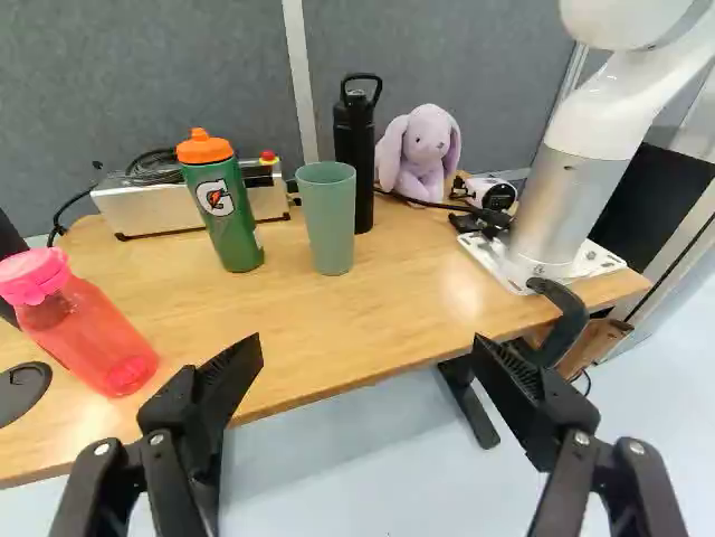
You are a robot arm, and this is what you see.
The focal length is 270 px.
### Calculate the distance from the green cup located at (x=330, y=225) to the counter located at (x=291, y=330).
They're about 161 millimeters apart.

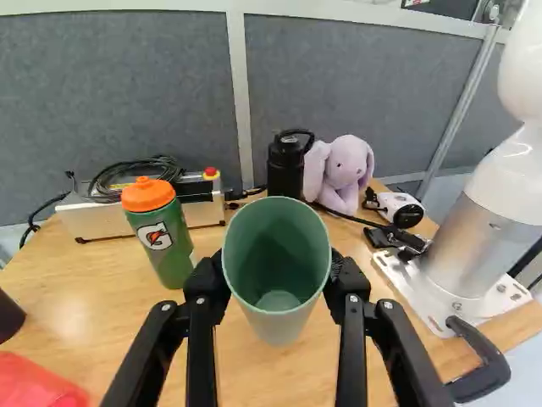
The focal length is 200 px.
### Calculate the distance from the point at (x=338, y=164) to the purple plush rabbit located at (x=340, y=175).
They're about 27 millimeters apart.

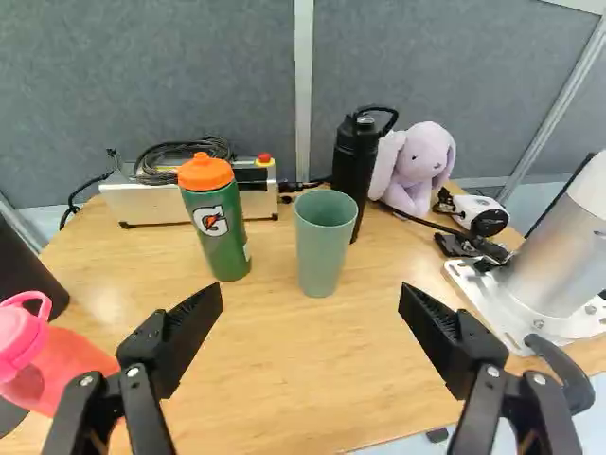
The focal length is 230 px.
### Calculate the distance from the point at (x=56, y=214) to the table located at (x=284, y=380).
They're about 804 millimeters apart.

